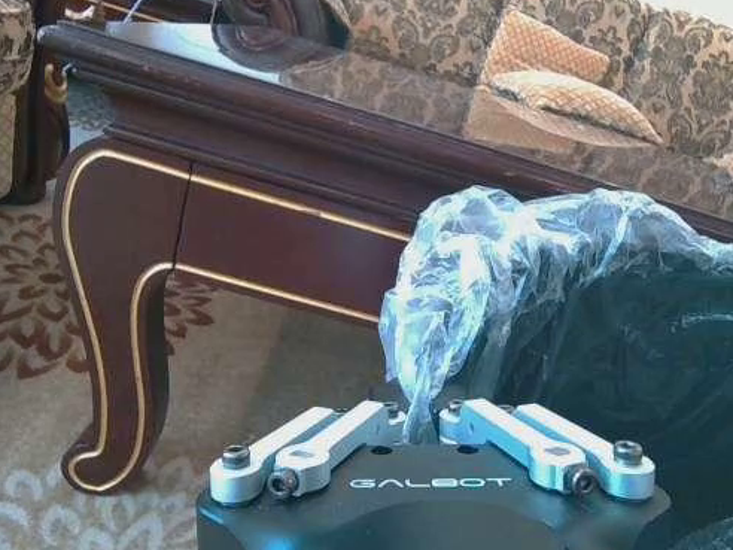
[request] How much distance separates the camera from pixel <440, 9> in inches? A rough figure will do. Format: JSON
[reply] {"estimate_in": 79}
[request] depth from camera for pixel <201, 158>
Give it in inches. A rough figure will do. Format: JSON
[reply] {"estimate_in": 21}
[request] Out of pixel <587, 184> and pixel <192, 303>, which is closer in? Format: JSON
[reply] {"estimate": "pixel <587, 184>"}
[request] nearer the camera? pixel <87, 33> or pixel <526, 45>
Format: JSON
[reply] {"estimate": "pixel <87, 33>"}
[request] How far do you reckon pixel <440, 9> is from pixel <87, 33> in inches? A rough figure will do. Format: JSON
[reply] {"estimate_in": 70}
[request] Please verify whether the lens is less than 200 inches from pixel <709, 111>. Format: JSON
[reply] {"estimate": true}
